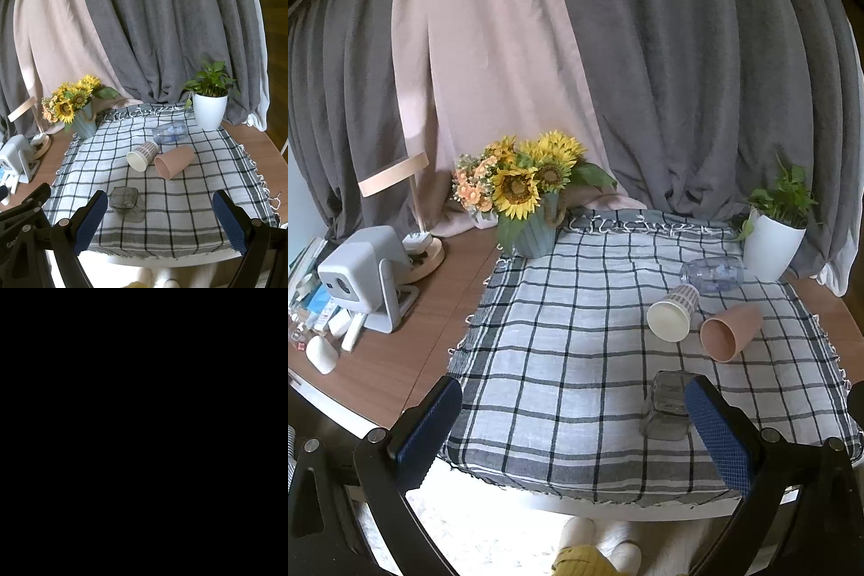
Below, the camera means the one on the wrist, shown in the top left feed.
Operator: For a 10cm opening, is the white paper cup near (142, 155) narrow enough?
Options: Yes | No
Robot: Yes
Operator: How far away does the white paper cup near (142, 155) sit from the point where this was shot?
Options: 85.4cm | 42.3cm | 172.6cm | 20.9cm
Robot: 42.3cm
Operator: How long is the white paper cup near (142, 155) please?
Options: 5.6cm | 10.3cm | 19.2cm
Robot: 10.3cm
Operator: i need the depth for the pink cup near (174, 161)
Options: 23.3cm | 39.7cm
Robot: 39.7cm
